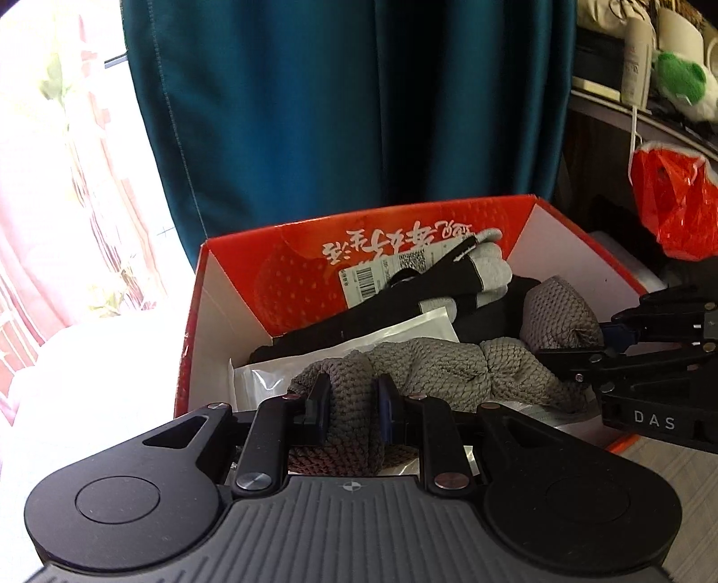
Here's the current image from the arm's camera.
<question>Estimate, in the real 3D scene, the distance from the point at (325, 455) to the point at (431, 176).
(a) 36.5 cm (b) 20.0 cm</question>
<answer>a</answer>
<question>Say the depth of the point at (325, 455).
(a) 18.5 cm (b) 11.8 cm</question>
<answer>b</answer>
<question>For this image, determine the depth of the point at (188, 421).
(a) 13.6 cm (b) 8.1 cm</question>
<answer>b</answer>
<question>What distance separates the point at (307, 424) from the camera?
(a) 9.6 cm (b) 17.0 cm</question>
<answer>a</answer>
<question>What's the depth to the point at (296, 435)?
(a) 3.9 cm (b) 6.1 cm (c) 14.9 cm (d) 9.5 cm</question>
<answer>d</answer>
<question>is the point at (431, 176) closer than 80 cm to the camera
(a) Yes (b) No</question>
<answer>a</answer>
